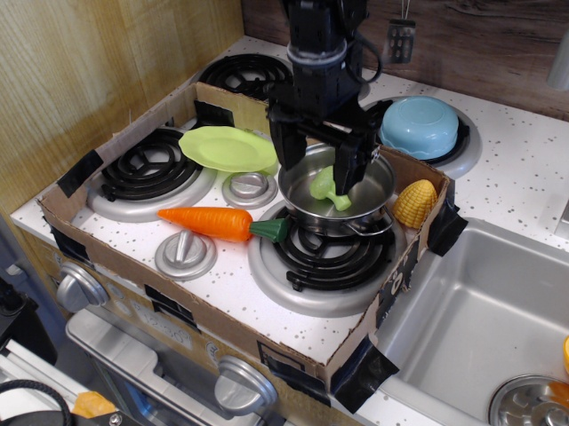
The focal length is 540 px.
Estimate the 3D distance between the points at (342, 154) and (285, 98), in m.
0.061
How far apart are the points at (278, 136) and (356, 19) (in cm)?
10.8
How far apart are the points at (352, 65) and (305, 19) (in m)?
0.055
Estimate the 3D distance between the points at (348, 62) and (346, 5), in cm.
5.0
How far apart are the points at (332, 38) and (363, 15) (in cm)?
3.3
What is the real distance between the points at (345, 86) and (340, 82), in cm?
0.8
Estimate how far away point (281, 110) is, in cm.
41.2
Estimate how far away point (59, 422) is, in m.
0.264
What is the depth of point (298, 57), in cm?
35.0
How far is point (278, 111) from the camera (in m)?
0.412
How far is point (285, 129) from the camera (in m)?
0.418
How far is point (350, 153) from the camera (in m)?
0.377
